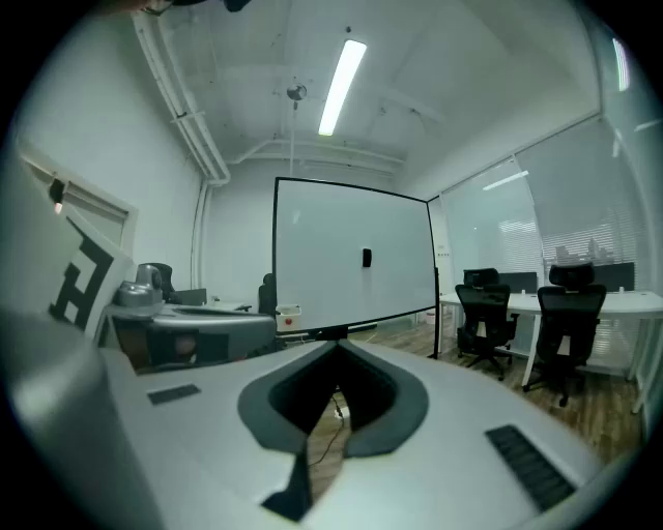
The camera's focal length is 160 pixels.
Is there an eraser in view? Return a boolean.
Answer:
true
Tell me the distance from the viewpoint to the surface at (405,290). Round it.
Answer:
Maybe 104 centimetres.
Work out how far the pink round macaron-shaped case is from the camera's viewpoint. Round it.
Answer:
I can't see the pink round macaron-shaped case here.
How far apart are the surface at (217,149) and the surface at (310,213) in real space, point to point? Round it.
Answer:
That's roughly 199 centimetres.
